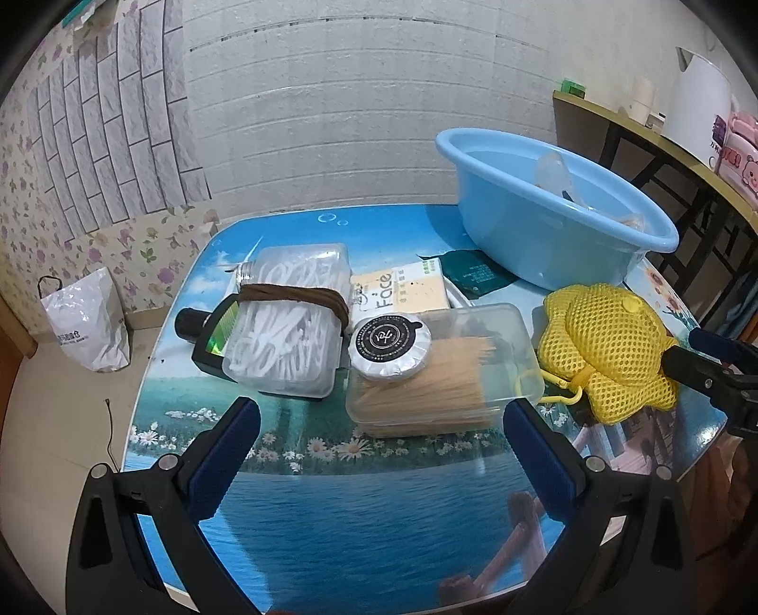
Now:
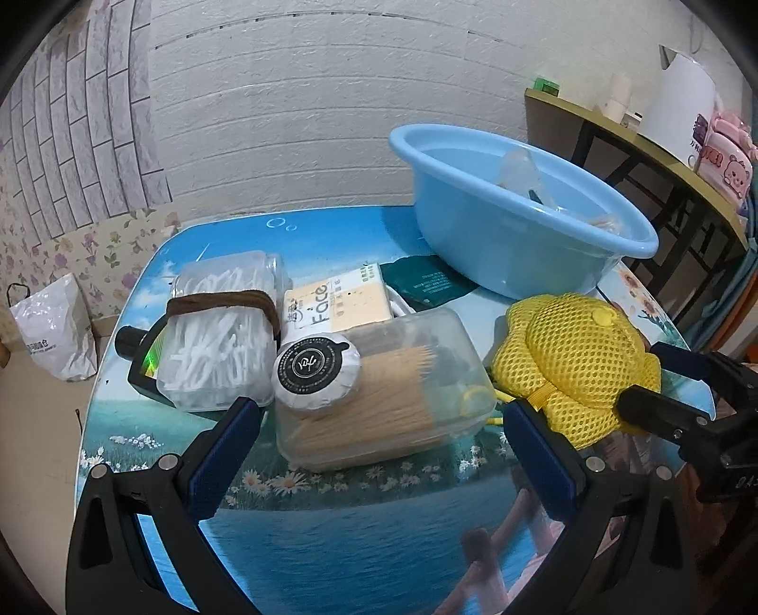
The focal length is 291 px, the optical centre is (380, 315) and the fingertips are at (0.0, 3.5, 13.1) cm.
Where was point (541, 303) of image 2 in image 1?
[575, 293]
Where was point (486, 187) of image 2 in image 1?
[526, 187]
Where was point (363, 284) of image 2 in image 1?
[425, 276]
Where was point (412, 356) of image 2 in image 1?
[474, 342]
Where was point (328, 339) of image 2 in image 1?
[403, 318]
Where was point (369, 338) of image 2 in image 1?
[438, 323]
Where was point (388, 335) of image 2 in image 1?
[454, 321]
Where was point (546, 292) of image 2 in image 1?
[579, 282]
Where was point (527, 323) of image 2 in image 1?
[565, 311]
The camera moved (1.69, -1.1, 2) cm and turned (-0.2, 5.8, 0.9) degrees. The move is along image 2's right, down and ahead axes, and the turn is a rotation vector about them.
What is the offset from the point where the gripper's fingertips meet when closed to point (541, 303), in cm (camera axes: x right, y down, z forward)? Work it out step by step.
Same point in image 1: (575, 293)
Lens distortion: too large to triangulate
Estimated depth ≈ 16.3 cm
Right of the camera ≈ 10.1 cm
Down from the camera ≈ -0.8 cm
From the fingertips = (right, down, depth) - fingertips = (10.1, -0.8, 16.3) - (0.0, 3.5, 13.1) = (10.1, -4.3, 3.2) cm
Between the fingers? no
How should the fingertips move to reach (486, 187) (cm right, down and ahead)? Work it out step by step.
Same point in image 1: (526, 187)
Lens distortion: too large to triangulate
Estimated depth ≈ 13.3 cm
Right of the camera ≈ 5.5 cm
Down from the camera ≈ -6.7 cm
From the fingertips = (right, down, depth) - fingertips = (5.5, -6.7, 13.3) - (0.0, 3.5, 13.1) = (5.5, -10.2, 0.2) cm
Between the fingers? no
